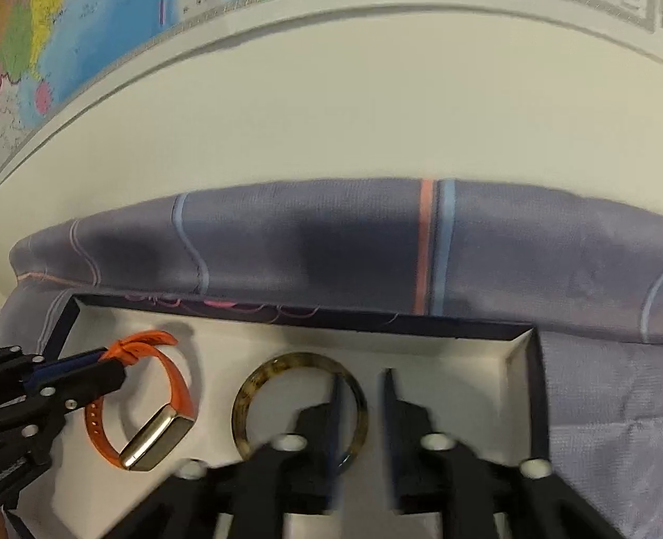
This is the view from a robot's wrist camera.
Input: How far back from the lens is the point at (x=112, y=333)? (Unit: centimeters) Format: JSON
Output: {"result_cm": 18.5}
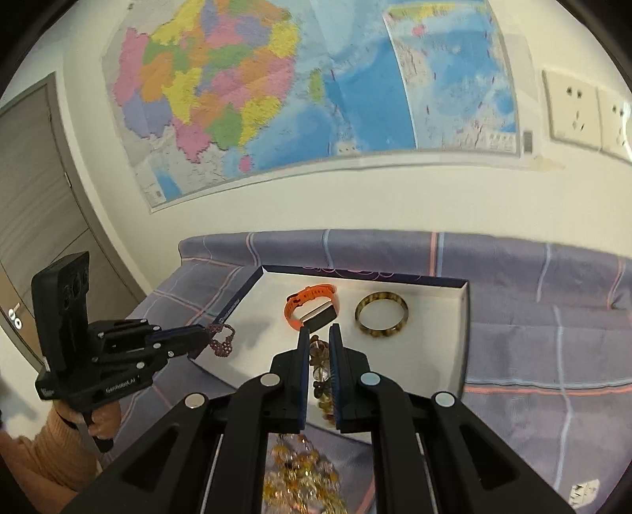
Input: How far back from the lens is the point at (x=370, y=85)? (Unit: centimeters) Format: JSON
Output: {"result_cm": 21.5}
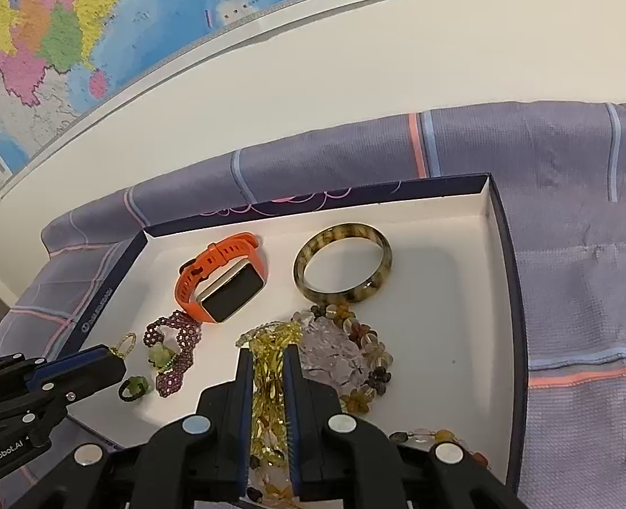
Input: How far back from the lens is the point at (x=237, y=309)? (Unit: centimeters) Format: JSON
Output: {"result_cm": 21.9}
